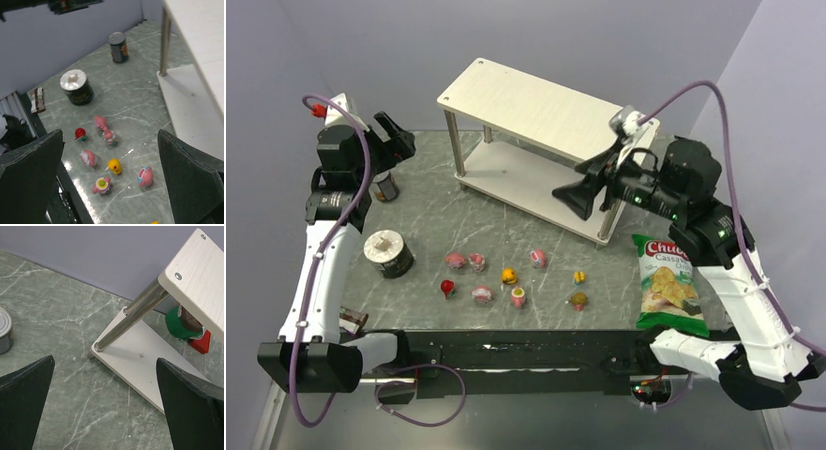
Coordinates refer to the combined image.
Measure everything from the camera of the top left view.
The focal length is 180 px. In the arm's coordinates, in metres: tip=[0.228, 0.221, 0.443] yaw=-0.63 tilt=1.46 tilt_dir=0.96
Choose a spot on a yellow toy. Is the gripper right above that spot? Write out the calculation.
Yellow toy: pixel (114, 165)
Where the gripper would land: (144, 202)
Gap right in the image ≈ -0.075 m
Gap up in the image ≈ 0.089 m
Image right, in the arm's axes = (cos(yaw), sin(yaw)) = (cos(-0.63), sin(-0.63)) = (0.808, -0.589)
Image up, in the arm's axes = (-sin(yaw), cos(yaw)) = (0.589, 0.808)
Move = gap right × image right + gap up × image up = -0.075 × (0.808, -0.589) + 0.089 × (0.589, 0.808) = (-0.008, 0.116) m
Target = tip + move = (0.228, 0.221) + (-0.008, 0.116) = (0.220, 0.337) m
Length of the move = √((-0.008)² + 0.116²) = 0.116 m
Lined up (within 0.02 m)? 0.116 ≥ 0.02, so no
